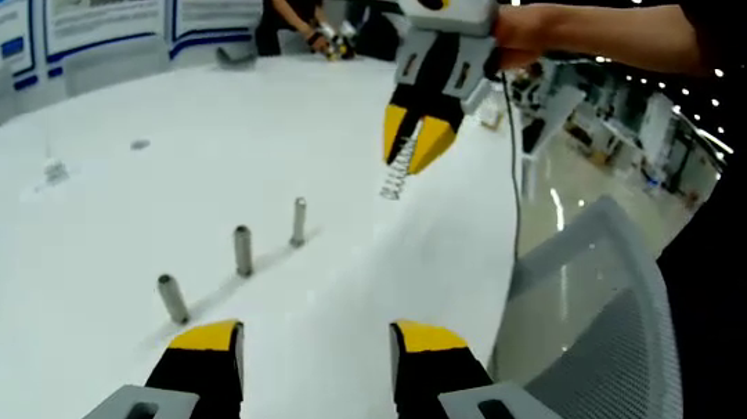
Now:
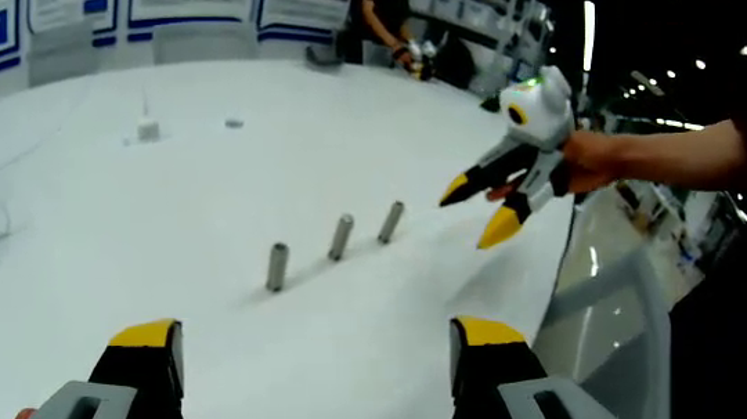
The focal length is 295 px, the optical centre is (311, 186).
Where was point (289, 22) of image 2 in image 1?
[205, 27]
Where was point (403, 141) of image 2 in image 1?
[320, 126]
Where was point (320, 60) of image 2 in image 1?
[233, 59]
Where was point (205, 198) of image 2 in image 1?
[108, 233]
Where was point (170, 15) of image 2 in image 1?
[85, 43]
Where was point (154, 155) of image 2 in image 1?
[61, 197]
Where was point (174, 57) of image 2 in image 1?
[87, 86]
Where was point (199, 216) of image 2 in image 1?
[103, 254]
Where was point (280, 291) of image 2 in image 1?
[186, 323]
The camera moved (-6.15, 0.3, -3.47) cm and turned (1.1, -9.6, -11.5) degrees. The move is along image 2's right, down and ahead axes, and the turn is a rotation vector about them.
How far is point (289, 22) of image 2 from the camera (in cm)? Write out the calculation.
Match in image 1: (205, 27)
Lens distortion: too large to triangulate
Depth ≈ 219.5 cm
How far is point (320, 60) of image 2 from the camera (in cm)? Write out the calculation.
Match in image 1: (233, 59)
Lens distortion: too large to triangulate
Depth ≈ 105.6 cm
